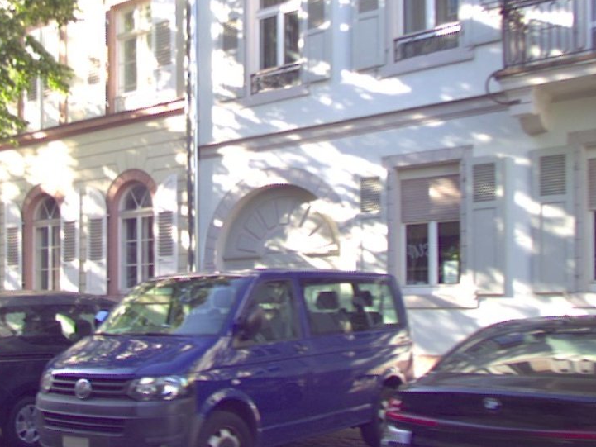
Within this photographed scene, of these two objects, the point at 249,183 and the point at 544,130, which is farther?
the point at 249,183

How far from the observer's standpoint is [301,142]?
1390 centimetres

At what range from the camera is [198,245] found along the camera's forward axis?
14825 millimetres

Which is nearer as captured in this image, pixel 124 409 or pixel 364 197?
pixel 124 409

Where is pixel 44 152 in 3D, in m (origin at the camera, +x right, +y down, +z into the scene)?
(-5.49, -1.52, 17.39)

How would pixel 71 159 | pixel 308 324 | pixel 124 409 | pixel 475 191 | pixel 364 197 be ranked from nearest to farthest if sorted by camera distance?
pixel 124 409, pixel 308 324, pixel 475 191, pixel 364 197, pixel 71 159

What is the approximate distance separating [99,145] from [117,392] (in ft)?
35.8

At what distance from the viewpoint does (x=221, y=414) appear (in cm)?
671

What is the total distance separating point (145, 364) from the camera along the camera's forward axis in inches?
256

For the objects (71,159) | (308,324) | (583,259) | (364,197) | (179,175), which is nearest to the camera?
(308,324)

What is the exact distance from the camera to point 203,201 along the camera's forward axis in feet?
48.9

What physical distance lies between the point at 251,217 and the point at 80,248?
413 cm

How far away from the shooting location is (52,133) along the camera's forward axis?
1705cm

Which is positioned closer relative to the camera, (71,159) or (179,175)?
(179,175)

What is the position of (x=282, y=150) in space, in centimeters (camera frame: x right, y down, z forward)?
(-31, -117, 1413)

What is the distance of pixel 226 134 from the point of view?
48.5 feet

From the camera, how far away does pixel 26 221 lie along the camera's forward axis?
17599 millimetres

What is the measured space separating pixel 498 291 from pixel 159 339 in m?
6.39

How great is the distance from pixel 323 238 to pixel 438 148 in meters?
2.38

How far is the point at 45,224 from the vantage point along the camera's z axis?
57.5 feet

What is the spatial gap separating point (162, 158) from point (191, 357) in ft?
30.6

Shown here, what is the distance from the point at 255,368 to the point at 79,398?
1543mm

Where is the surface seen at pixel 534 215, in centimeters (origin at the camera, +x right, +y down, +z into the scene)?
(314, -8, 1194)
